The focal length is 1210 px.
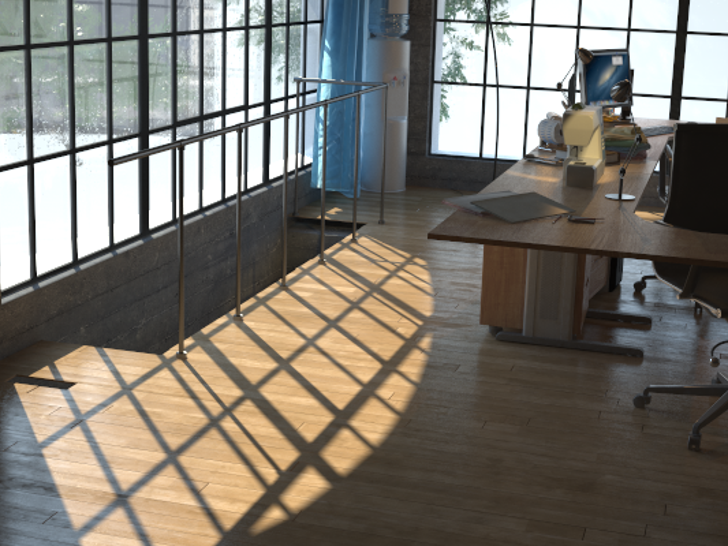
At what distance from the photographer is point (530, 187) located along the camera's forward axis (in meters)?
4.31

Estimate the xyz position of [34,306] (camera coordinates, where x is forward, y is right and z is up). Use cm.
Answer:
(477, -128, -13)

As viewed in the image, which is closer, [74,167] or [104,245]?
[74,167]

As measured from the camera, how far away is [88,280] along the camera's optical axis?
5.14m

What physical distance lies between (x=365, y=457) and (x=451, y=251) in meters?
2.90

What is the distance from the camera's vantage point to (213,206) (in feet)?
21.1

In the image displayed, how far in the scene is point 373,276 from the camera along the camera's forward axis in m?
5.97

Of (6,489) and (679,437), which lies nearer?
(6,489)

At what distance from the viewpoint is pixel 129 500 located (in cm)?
344

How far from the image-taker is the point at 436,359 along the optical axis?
15.5 ft

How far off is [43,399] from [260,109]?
1902cm

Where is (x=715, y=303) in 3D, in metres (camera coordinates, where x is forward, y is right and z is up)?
(3.82, 1.12, -0.10)

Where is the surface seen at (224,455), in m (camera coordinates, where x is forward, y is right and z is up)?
(3.76, -0.43, -0.56)

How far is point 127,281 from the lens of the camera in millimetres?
5484

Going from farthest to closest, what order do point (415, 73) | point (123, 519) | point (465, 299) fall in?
point (415, 73)
point (465, 299)
point (123, 519)

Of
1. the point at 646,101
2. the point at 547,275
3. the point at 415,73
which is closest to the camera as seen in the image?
the point at 547,275

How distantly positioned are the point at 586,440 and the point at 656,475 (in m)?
0.32

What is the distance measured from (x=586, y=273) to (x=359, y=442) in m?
1.54

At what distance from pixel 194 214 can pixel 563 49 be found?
17593mm

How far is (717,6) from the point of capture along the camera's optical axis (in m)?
20.5

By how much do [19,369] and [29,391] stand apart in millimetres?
246

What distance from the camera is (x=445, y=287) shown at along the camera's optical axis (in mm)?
5802
